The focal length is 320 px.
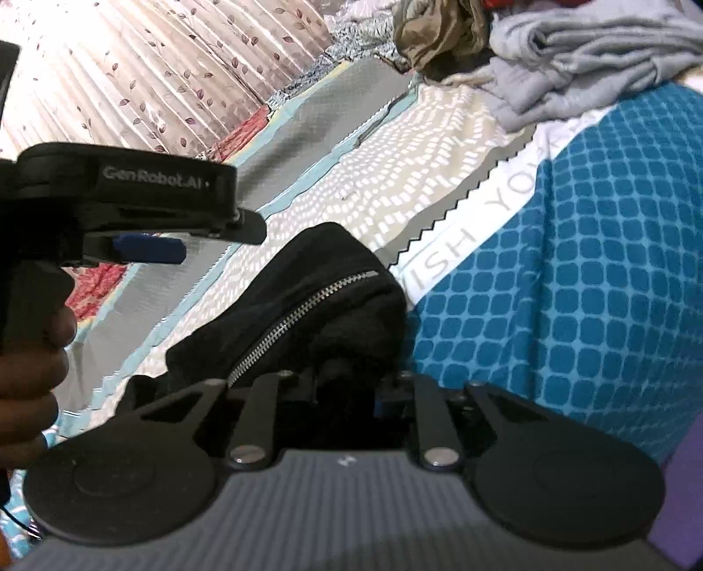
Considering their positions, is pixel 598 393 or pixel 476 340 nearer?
pixel 598 393

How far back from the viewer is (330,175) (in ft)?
1.225

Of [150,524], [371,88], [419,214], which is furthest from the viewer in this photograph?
[371,88]

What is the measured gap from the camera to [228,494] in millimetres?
43

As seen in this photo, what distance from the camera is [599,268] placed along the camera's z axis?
3.42 inches

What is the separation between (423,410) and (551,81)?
8.31 inches

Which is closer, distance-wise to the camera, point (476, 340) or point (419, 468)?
point (419, 468)

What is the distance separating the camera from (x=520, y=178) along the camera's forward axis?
14.0 centimetres

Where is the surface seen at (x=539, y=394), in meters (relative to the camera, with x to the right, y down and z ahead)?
(0.062, 0.036, 0.087)

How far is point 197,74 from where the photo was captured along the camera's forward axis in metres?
1.078

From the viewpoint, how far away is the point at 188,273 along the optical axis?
621 millimetres

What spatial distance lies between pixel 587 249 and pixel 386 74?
604mm

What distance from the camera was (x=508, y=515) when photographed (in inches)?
1.44

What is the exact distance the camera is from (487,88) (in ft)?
0.764

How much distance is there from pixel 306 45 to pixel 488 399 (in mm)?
1507

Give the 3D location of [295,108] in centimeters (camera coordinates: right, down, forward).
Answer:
(-10.4, -36.1, 61.5)

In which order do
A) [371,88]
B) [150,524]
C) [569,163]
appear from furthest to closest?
[371,88]
[569,163]
[150,524]

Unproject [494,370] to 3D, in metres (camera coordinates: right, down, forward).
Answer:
(0.050, 0.030, 0.100)

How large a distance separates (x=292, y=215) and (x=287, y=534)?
34.9 cm

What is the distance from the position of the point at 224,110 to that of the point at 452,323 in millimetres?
1429

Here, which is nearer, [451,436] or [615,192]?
[451,436]

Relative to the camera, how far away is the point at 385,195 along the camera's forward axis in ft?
0.754

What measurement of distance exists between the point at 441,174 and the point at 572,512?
7.76 inches
